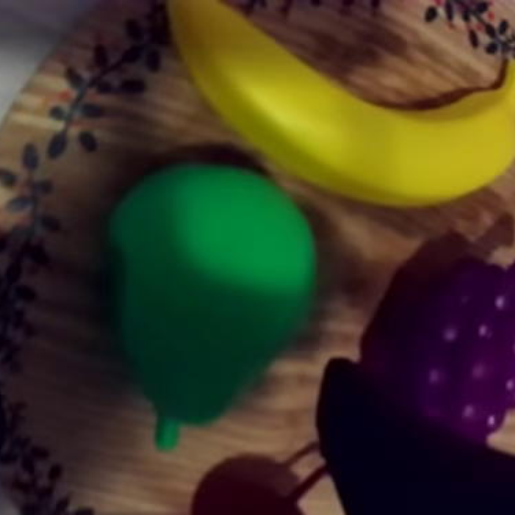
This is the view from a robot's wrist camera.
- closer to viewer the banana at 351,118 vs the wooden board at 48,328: banana
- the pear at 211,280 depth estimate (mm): 138
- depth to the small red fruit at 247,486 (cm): 20.2
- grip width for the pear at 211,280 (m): 0.060
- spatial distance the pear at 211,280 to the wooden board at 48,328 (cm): 6.7
